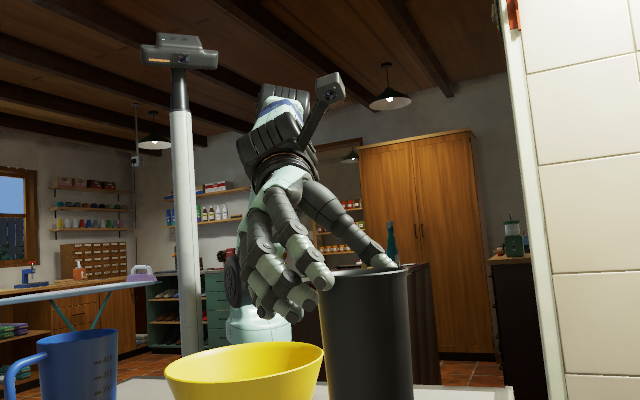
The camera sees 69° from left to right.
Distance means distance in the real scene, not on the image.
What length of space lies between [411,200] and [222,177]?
2395 millimetres

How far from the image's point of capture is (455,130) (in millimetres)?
3894

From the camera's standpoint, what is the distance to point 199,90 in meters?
3.981

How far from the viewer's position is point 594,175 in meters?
0.935

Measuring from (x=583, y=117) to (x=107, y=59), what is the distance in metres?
3.151

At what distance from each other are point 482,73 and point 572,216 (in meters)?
3.519

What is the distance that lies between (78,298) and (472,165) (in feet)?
12.738

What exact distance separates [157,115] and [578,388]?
4394 millimetres

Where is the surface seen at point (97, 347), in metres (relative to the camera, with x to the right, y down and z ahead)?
(-0.259, 0.171, 0.539)

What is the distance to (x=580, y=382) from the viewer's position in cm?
92.6

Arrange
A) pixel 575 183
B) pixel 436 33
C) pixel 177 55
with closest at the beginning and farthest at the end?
pixel 575 183 → pixel 177 55 → pixel 436 33

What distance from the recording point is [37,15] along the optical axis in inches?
102.15

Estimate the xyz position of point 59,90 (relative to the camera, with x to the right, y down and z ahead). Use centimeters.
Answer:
(-209.2, -87.9, 372.3)

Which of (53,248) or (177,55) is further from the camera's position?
(53,248)

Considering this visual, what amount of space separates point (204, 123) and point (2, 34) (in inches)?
92.00

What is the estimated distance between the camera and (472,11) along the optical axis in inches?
116.71

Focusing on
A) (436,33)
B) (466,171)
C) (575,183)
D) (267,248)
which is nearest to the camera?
(267,248)

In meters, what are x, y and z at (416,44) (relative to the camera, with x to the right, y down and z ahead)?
(0.642, -1.035, 3.086)

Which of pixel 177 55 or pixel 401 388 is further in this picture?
pixel 177 55

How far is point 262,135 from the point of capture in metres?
0.514

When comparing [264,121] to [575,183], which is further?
[575,183]

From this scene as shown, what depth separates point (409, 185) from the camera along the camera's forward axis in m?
4.046

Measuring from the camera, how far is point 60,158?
515.7 cm
